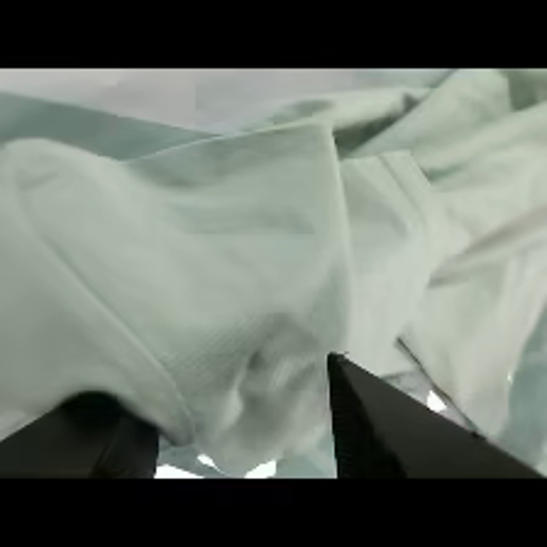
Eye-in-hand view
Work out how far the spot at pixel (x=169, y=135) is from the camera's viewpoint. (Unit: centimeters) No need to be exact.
23 cm
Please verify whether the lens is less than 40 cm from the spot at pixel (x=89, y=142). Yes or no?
Yes
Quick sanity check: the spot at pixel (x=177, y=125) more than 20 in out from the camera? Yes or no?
No
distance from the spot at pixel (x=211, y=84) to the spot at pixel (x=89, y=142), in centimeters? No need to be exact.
6 cm
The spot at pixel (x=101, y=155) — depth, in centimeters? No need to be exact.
21 cm
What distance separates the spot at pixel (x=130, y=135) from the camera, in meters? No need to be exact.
0.22 m
